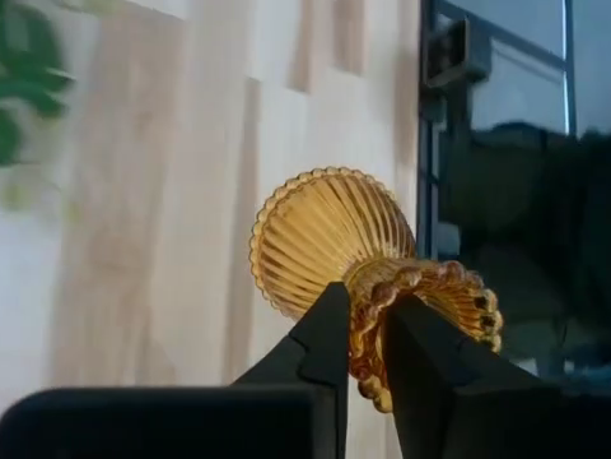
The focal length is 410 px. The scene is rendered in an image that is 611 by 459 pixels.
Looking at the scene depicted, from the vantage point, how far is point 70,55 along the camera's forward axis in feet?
0.80

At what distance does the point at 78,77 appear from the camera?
0.801 ft

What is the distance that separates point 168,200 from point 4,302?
0.317 ft

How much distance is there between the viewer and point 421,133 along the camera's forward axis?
0.34 metres

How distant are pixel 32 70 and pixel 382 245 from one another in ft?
0.74

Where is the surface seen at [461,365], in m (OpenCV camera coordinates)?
(0.024, 0.021, 0.062)

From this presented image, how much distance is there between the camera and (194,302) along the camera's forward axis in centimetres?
25.2

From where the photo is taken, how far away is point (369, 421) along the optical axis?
28.8 centimetres

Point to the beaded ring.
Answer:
(434, 292)

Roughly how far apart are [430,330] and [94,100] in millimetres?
243

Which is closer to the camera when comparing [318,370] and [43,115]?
[318,370]

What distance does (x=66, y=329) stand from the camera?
22.4cm

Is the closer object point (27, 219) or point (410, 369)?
point (410, 369)

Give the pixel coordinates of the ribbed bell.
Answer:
[323, 236]

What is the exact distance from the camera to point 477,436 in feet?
0.16

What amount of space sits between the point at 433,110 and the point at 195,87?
19.0cm

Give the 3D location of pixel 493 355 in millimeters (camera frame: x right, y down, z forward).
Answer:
(31, 21, 65)

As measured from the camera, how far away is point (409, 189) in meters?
0.33

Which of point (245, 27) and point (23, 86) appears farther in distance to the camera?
point (245, 27)
